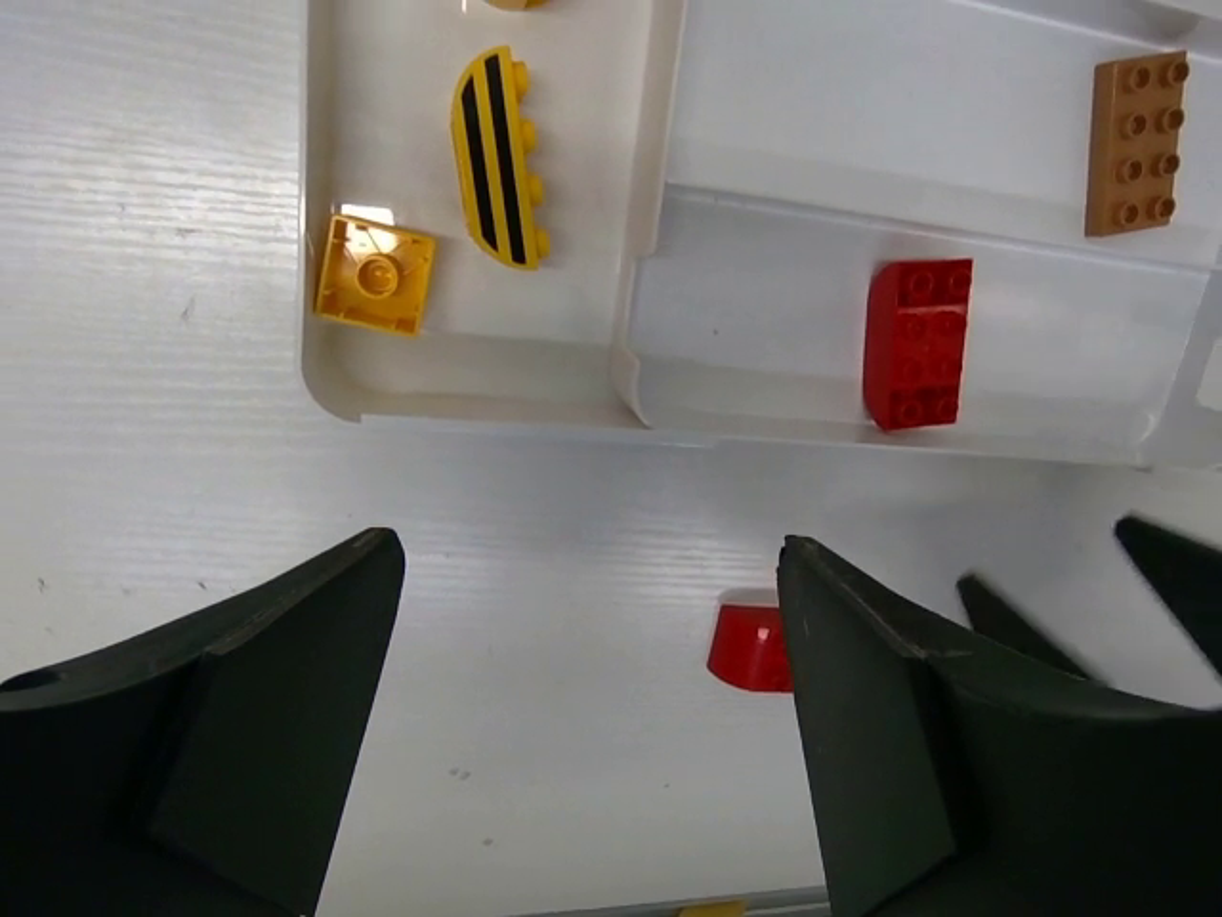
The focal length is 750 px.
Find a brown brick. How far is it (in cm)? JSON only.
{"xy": [1131, 144], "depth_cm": 28.6}
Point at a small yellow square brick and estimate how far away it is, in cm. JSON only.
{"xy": [373, 274], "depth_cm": 23.7}
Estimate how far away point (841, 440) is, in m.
0.30
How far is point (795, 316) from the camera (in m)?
0.29
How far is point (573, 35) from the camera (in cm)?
24.4
